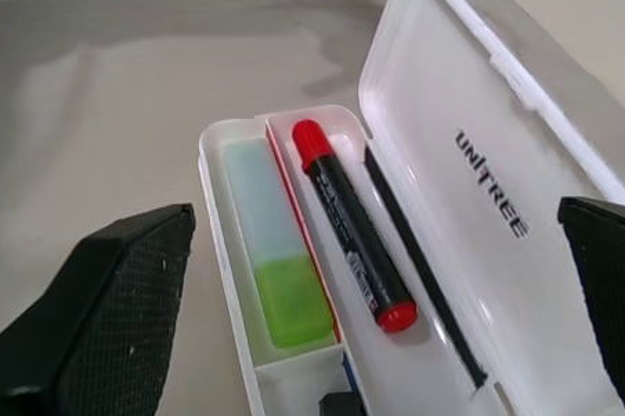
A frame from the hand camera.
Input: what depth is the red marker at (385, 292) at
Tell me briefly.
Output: Measured from the camera, the red marker at (385, 292) is 23 centimeters away.
